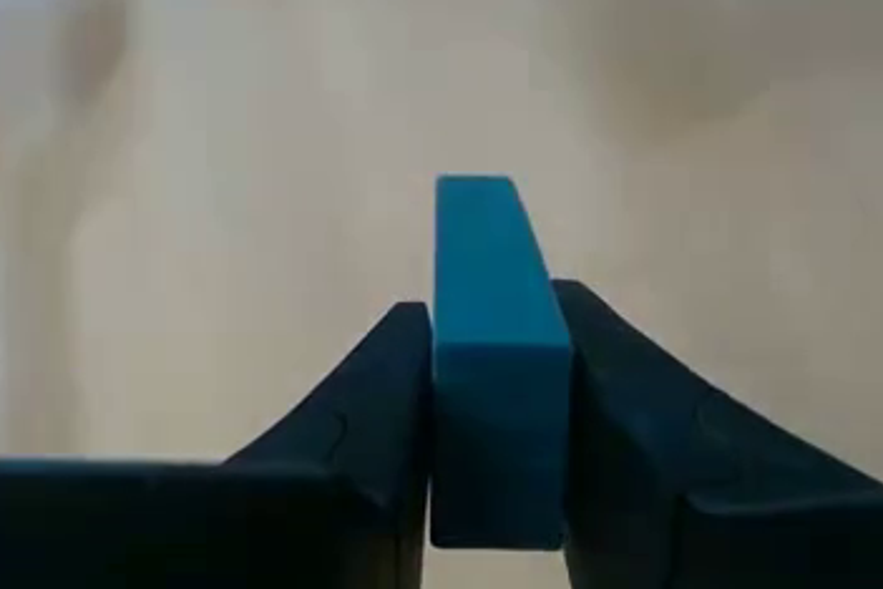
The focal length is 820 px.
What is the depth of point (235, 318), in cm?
31.8
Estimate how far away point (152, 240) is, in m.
0.35
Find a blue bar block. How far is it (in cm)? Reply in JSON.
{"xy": [504, 353], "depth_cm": 8.1}
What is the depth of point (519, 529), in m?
0.09
